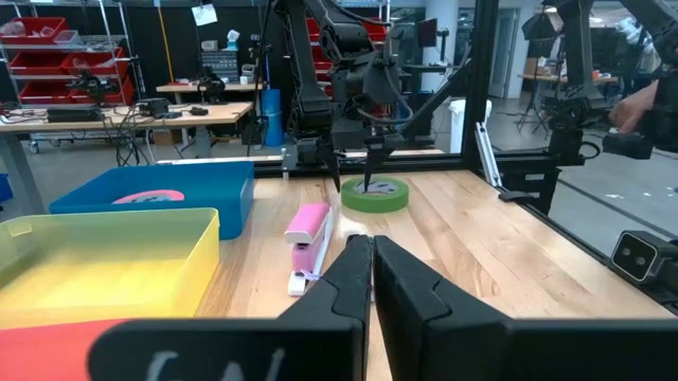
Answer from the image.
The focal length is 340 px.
### would 0.5 m of forward travel leave the gripper short of the pink stapler
True or false?
False.

### gripper has to go right for the pink stapler? True or false?
False.

